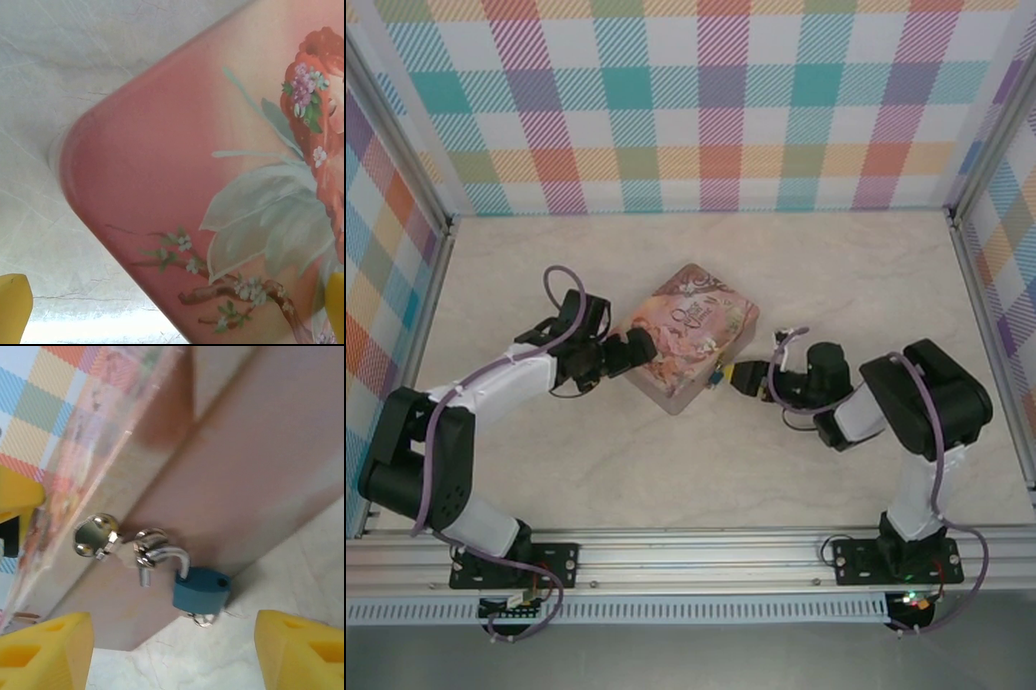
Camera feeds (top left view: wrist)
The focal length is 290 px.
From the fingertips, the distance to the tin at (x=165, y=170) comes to 44 mm.
